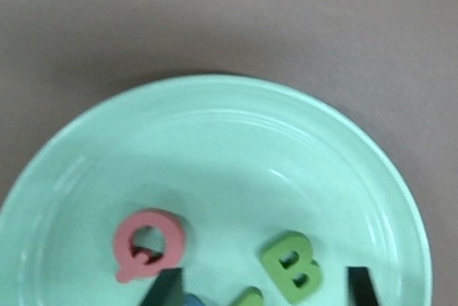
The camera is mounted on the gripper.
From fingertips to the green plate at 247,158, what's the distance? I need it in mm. 76mm
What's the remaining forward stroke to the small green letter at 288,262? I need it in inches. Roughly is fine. 3in
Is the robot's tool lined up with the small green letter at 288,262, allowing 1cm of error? no
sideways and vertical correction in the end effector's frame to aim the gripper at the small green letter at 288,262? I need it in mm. right 8mm; down 21mm
